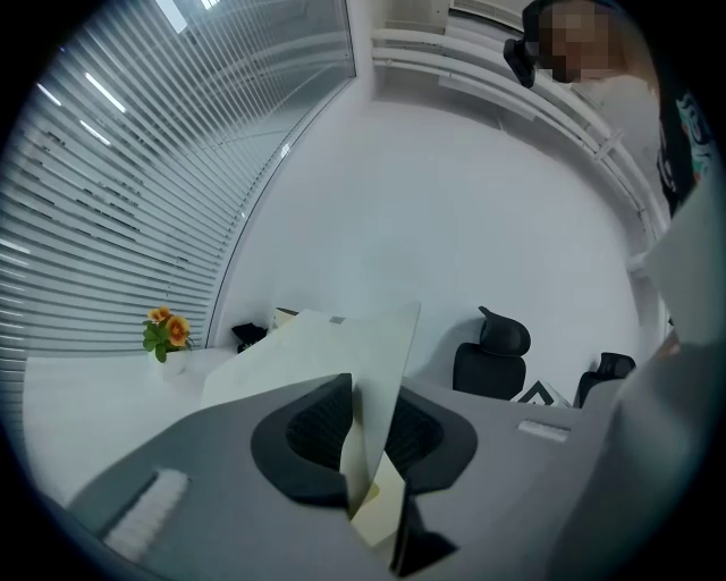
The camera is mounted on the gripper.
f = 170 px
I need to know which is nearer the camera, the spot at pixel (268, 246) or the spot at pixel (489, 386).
The spot at pixel (489, 386).

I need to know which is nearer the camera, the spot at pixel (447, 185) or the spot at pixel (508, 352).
The spot at pixel (508, 352).

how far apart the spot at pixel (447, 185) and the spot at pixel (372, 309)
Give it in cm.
71.1 centimetres.

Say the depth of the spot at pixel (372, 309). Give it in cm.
67.7 centimetres.

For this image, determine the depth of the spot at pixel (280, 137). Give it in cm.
50.1 centimetres.

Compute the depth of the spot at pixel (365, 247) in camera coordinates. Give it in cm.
71.0 centimetres.

